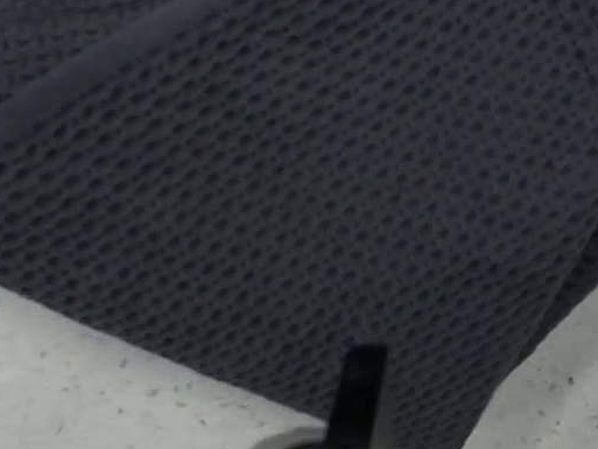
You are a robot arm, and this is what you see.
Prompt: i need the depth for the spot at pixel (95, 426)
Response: 29.5 cm

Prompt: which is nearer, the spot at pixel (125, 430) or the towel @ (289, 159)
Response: the towel @ (289, 159)

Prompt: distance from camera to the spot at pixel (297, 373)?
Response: 25.0 cm

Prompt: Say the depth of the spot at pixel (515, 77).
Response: 22.4 cm

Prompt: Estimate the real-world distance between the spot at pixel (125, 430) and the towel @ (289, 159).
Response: 11.8 cm

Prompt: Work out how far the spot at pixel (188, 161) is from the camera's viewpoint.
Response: 23.6 cm

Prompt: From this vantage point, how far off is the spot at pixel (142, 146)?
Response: 23.2 cm

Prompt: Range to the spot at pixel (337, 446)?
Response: 11.8 cm

